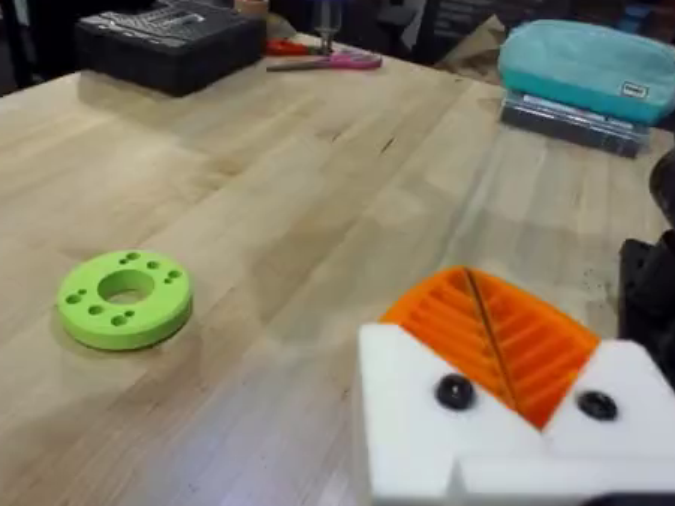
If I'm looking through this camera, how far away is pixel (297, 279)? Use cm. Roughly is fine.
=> 44 centimeters
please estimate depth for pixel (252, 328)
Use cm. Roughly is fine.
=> 39 centimeters
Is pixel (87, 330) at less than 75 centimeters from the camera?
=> Yes
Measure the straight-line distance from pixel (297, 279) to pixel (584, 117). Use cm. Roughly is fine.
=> 52 centimeters
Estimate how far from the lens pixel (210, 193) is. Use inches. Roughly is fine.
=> 21 inches
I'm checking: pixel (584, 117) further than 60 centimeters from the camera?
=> Yes
